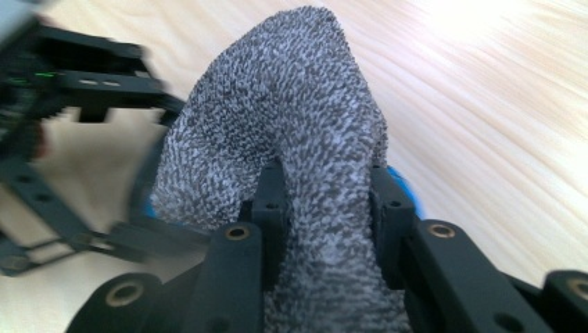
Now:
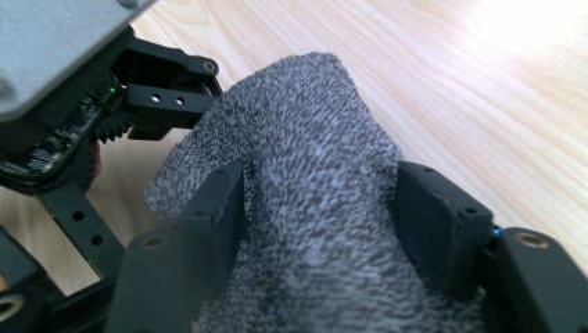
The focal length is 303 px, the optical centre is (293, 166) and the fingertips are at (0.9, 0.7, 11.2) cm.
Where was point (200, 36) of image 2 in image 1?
[144, 26]
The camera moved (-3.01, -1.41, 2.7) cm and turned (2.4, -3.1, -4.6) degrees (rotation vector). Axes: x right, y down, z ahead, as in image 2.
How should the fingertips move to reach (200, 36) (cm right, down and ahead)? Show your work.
Same point in image 1: (144, 26)
Lens distortion: small
With the camera's turn undone = (144, 26) rotated by (-2.4, 3.1, 4.6) degrees = (177, 34)
Shift in x = 177 - 200 = -23 px
Pixels from centre = 177 - 293 = -116 px
Depth = (focal length × move right - pixels from centre × move ahead) / shift = (303 × (-3.01) - (-116) × 2.7) / (-23) = (-912.03 - (-313.2)) / (-23) = -598.83 / (-23) = 26.0 cm
Right of the camera = (x - centre x) × depth / focal length = (200 - 293) × 26.0 / 303 = -8.0 cm
Down from the camera = (y - centre y) × depth / focal length = (36 - 166) × 26.0 / 303 = -11.2 cm
Offset = (right, down, depth) - fingertips = (-8.0, -11.2, 26.0) - (0.9, 0.7, 11.2) = (-8.9, -11.9, 14.8) cm
Is that point where the fingertips would close? no
